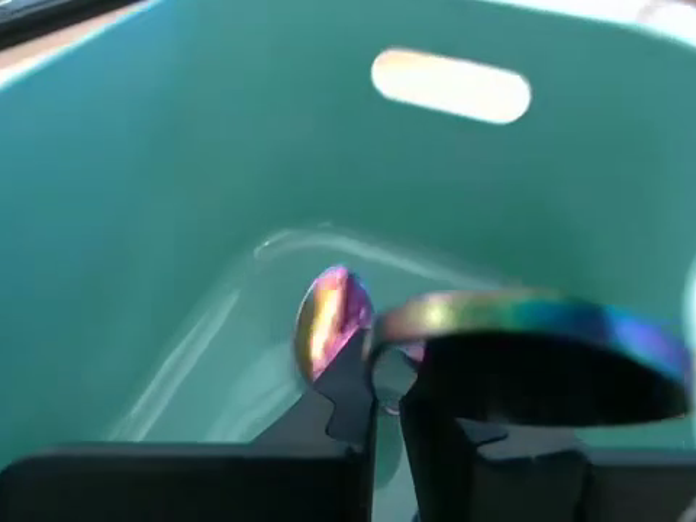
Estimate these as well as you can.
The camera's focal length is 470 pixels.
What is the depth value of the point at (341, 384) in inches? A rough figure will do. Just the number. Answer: 3
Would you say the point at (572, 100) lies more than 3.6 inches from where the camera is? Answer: Yep
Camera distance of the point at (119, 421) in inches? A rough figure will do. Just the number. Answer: 7
